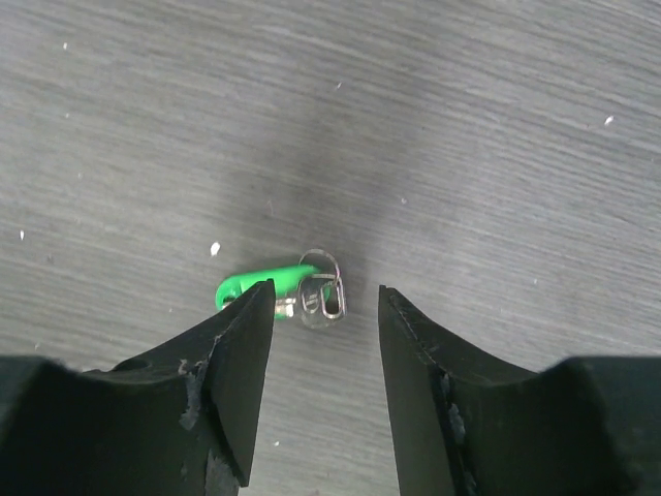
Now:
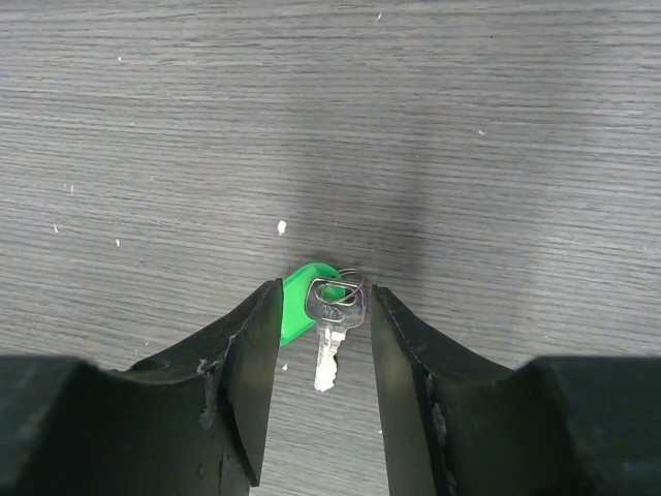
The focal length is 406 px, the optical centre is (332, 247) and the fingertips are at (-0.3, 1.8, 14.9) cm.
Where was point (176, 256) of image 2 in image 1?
[92, 259]
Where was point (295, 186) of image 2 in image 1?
[235, 213]
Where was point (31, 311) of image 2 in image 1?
out of view
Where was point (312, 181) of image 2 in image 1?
[252, 212]
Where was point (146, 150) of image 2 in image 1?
[79, 146]
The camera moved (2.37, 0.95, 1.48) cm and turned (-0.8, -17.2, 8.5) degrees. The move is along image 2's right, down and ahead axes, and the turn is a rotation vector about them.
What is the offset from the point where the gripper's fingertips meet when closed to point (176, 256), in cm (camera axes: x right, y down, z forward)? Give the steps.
In image 1: (92, 259)
Lens distortion: small
Without the rotation = (92, 259) rotated by (0.8, 17.2, -8.5) degrees = (238, 275)
Parallax in x = 238 − 176 = 62 px
Pixels from centre = 238 − 332 = -94 px
Depth = (focal length × move right − pixels from centre × move ahead) ÷ parallax = (406 × 2.37 − (-94) × 1.48) ÷ 62 = (962.22 − (-139.12)) ÷ 62 = 1101.34 ÷ 62 = 17.8 cm
Right of the camera = (x − centre x) × depth ÷ focal length = (176 − 332) × 17.8 ÷ 406 = -6.8 cm
Down from the camera = (y − centre y) × depth ÷ focal length = (256 − 247) × 17.8 ÷ 406 = 0.4 cm
From the fingertips = (right, down, depth) − fingertips = (-6.8, 0.4, 17.8) − (-0.3, 1.8, 14.9) = (-6.5, -1.4, 2.9) cm
If I closed now, would that point be between the fingertips? no
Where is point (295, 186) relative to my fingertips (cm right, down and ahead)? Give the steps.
In image 1: (235, 213)
Lens distortion: small
Without the rotation = (235, 213) rotated by (0.8, 17.2, -8.5) degrees = (354, 214)
Parallax in x = 354 − 295 = 59 px
Pixels from centre = 354 − 332 = 22 px
Depth = (focal length × move right − pixels from centre × move ahead) ÷ parallax = (406 × 2.37 − 22 × 1.48) ÷ 59 = (962.22 − 32.56) ÷ 59 = 929.66 ÷ 59 = 15.8 cm
Right of the camera = (x − centre x) × depth ÷ focal length = (295 − 332) × 15.8 ÷ 406 = -1.4 cm
Down from the camera = (y − centre y) × depth ÷ focal length = (186 − 247) × 15.8 ÷ 406 = -2.4 cm
From the fingertips = (right, down, depth) − fingertips = (-1.4, -2.4, 15.8) − (-0.3, 1.8, 14.9) = (-1.1, -4.2, 0.9) cm
If I closed now, would that point be between the fingertips? no
